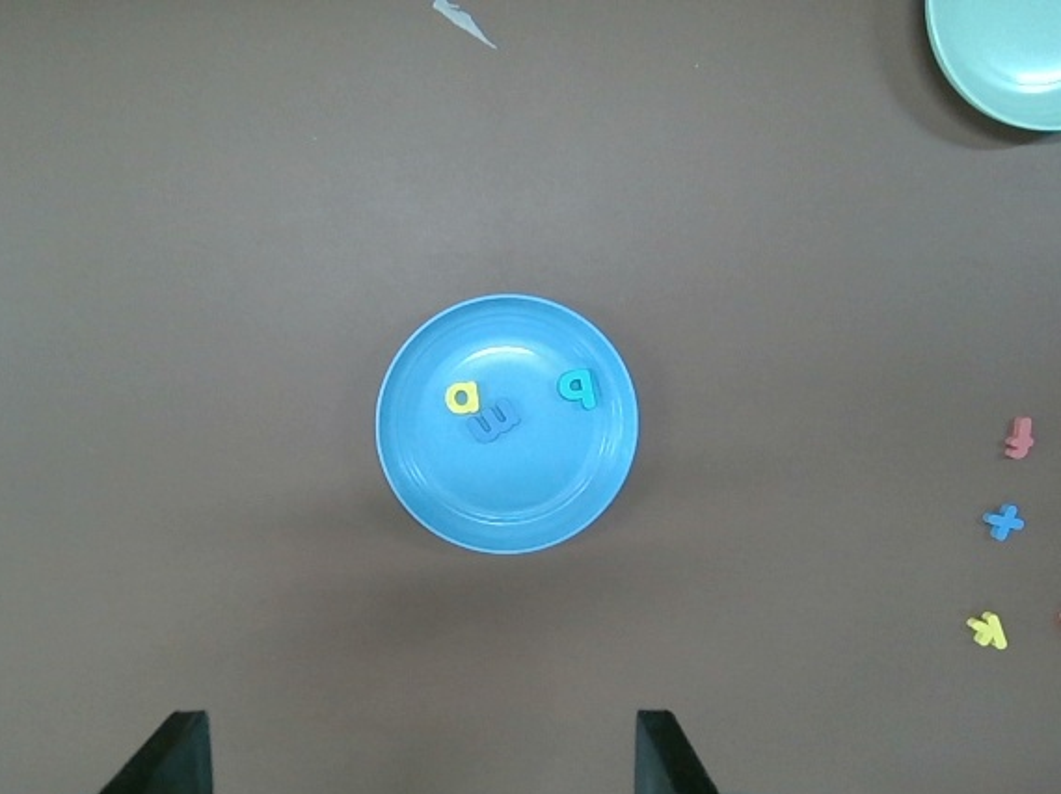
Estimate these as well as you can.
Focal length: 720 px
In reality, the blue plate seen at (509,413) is 20 cm wide.
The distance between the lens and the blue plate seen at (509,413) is 56 cm.
